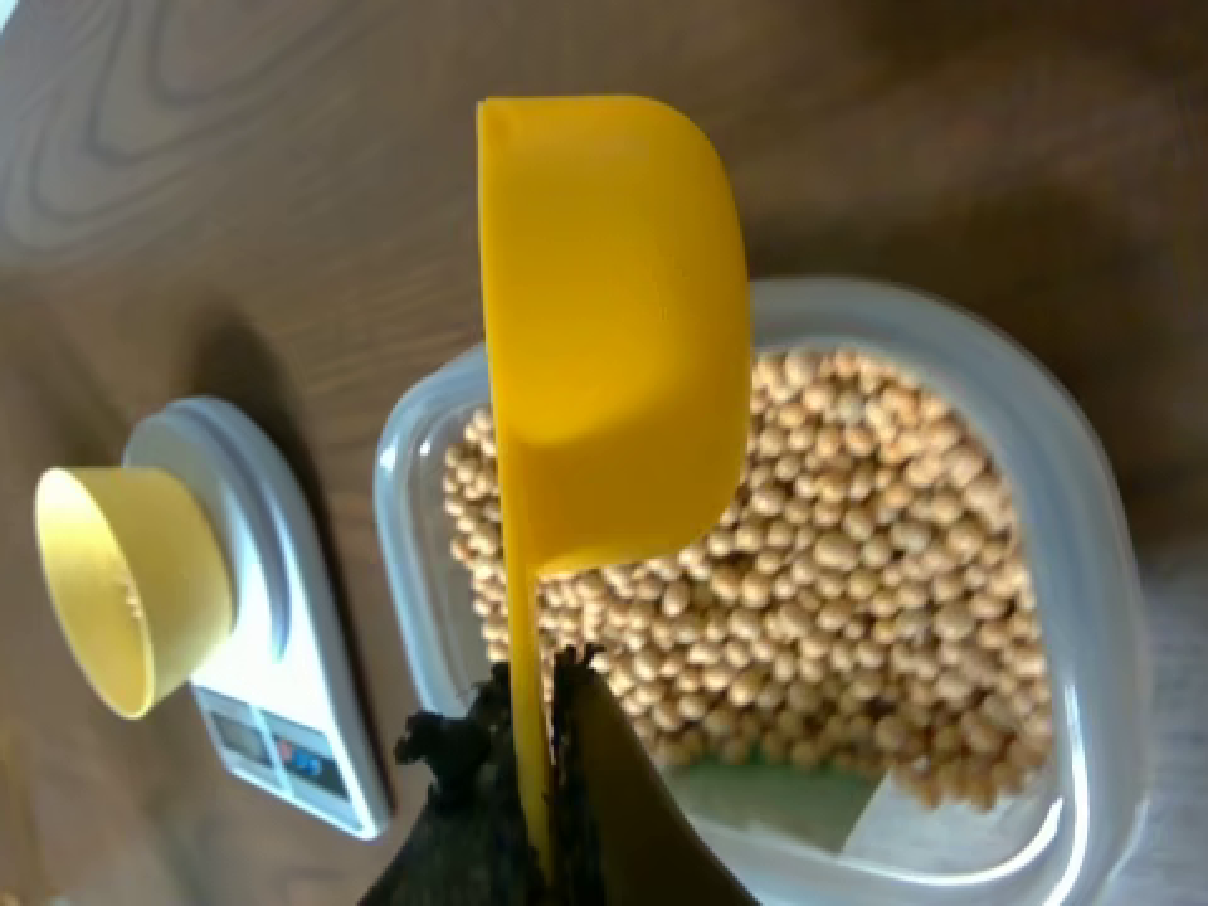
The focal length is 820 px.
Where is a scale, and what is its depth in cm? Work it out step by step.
Pixel: (273, 683)
Endpoints: (190, 400), (316, 814)
Size in the image = sqrt((316 - 190)**2 + (814 - 400)**2) = 433 px
Actual size ~ 22.1 cm
Distance from the camera = focal length * actual size / size in the image = 820 * 22.1 / 433 = 41.9 cm
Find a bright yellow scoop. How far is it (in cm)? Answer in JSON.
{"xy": [625, 348], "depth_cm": 9.4}
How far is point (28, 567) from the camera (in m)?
0.754
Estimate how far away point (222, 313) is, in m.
0.401
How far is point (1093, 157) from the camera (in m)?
0.158
